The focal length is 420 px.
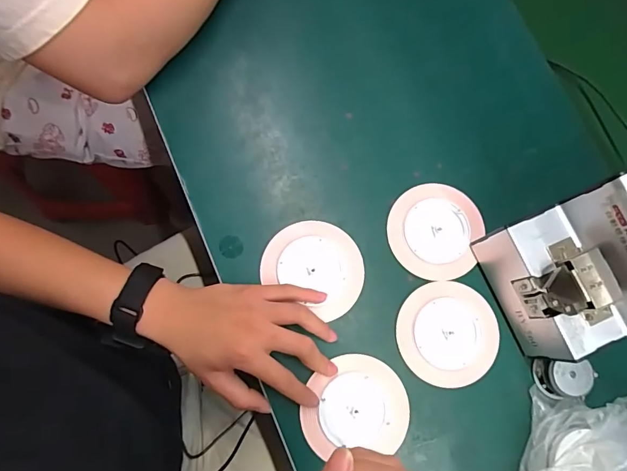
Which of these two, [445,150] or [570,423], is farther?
[445,150]

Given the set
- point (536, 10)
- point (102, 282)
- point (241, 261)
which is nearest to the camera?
point (102, 282)

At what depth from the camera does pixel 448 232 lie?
431 mm

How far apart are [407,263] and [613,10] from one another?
48.8cm

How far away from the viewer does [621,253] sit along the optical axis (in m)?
0.32

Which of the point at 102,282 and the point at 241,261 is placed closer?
the point at 102,282

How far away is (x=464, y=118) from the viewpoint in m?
0.47

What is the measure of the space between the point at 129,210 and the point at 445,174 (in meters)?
0.85

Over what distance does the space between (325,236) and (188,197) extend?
0.15 meters

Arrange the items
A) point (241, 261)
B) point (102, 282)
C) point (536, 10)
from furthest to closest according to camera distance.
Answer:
point (536, 10)
point (241, 261)
point (102, 282)

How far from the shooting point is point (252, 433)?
1.768ft

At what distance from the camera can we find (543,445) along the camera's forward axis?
14.75 inches

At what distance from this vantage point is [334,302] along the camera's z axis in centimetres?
40.9

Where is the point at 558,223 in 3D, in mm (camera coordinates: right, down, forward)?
(213, -10, 358)

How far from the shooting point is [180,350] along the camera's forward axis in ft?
1.21

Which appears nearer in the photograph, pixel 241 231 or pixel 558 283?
pixel 558 283

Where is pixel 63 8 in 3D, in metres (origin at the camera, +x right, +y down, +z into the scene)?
(-0.212, -0.192, 0.365)

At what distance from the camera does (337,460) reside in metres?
0.22

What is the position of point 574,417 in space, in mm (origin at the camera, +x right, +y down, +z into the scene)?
(243, 169, 375)

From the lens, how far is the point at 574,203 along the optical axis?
35.5cm

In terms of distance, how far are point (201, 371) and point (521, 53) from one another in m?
0.50

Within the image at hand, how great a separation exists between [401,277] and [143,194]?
32.25 inches

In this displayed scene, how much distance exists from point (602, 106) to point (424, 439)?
41.9cm
